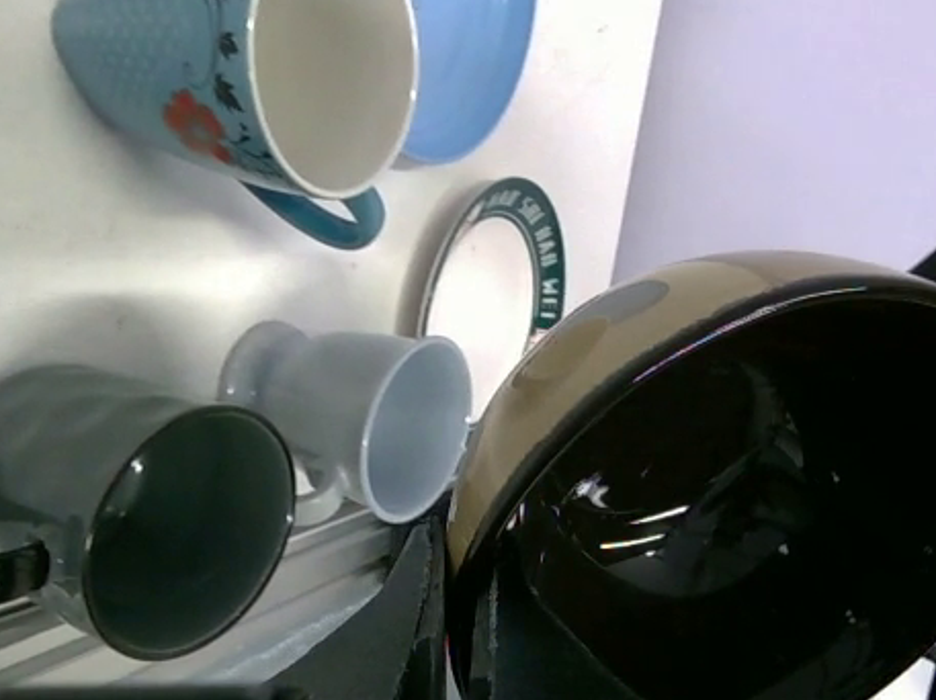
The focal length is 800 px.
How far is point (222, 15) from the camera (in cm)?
21.7
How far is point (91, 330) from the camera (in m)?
0.310
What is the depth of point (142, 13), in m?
0.238
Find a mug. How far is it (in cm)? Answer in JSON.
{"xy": [119, 545], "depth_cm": 31.3}
